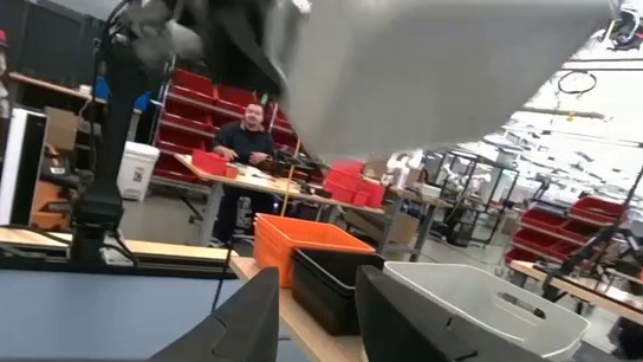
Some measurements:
[INFO] lateral correction for the black basket near column 320, row 302 (mm; count right as positive): 34
[INFO] Gripper-view vertical move to the black basket near column 320, row 302: down
[INFO] approach-axis distance from fingertips to the black basket near column 320, row 302 (mm): 260
